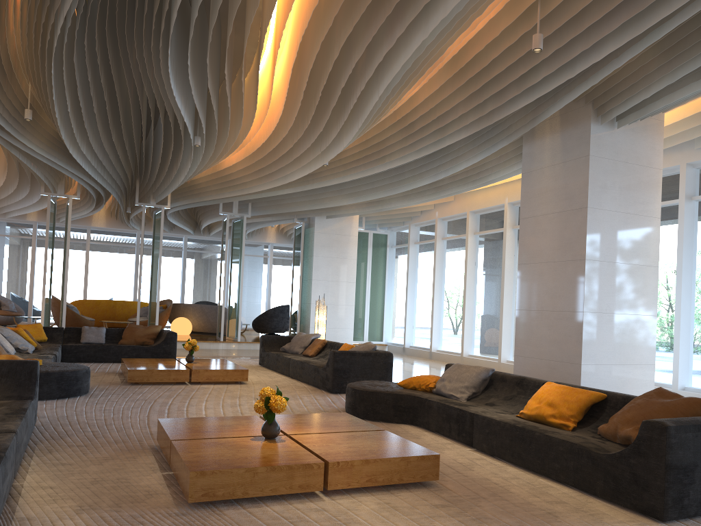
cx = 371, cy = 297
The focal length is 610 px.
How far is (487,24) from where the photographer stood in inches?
244

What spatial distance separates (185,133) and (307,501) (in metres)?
9.81

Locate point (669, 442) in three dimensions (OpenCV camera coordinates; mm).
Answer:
(1699, 822, 3465)

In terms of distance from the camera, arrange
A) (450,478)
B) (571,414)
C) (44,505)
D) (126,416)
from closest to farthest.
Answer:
1. (44,505)
2. (450,478)
3. (571,414)
4. (126,416)

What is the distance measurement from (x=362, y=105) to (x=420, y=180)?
3.76m

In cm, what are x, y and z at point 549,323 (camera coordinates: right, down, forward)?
(227, 33, 774)

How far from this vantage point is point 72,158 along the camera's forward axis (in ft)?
37.1

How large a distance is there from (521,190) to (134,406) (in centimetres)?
563

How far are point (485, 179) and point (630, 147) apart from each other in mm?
3380

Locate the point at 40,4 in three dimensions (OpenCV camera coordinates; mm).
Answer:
(-3995, -3544, 7331)

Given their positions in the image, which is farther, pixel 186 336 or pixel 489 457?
pixel 186 336

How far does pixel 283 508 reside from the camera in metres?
3.43

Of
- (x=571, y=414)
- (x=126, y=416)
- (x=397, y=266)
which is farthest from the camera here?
(x=397, y=266)

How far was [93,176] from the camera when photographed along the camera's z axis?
11886 mm

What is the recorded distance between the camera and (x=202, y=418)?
4839mm

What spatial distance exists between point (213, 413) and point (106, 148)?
6.58 metres

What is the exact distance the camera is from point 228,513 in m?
3.31

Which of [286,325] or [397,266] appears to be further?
[286,325]

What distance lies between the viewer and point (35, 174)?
41.1 ft

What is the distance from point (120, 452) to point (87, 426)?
1.07 metres

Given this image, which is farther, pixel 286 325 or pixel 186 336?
pixel 286 325

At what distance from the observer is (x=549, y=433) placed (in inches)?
173

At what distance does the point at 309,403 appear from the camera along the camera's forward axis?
7191 millimetres
